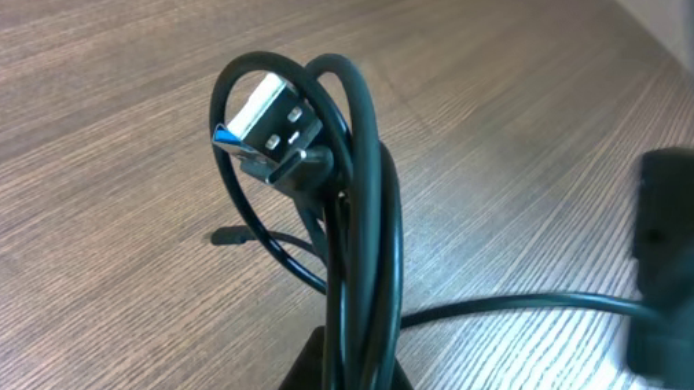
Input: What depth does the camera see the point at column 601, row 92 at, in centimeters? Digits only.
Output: 52.8
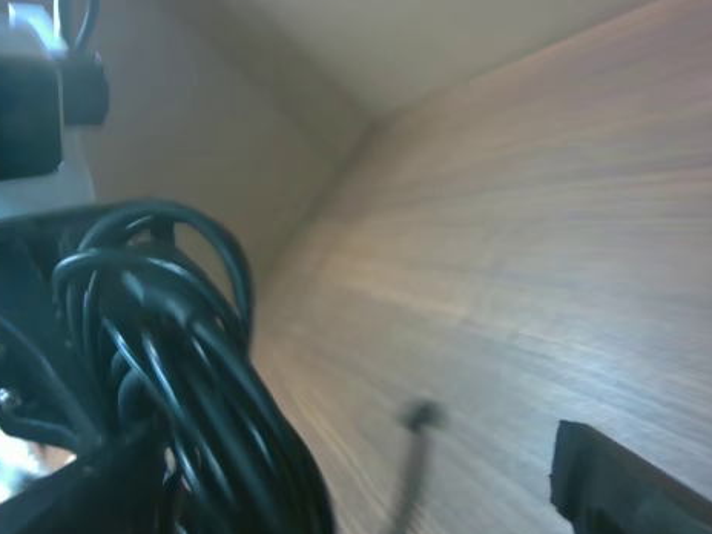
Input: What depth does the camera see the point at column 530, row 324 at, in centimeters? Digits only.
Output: 34.9
